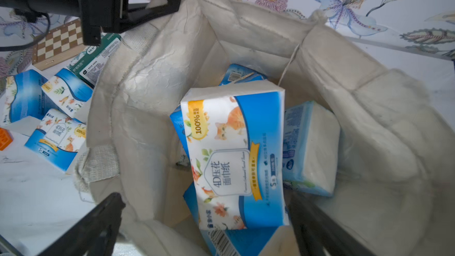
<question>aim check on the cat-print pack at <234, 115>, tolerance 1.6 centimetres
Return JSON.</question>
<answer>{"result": false}</answer>
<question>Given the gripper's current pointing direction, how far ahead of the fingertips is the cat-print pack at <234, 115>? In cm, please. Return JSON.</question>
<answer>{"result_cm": 7}</answer>
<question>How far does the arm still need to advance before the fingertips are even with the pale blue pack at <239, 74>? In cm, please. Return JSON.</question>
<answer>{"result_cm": 21}</answer>
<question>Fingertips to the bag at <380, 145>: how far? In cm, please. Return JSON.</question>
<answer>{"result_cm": 17}</answer>
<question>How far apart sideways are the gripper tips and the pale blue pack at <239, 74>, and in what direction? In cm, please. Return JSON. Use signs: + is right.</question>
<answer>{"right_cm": 5}</answer>
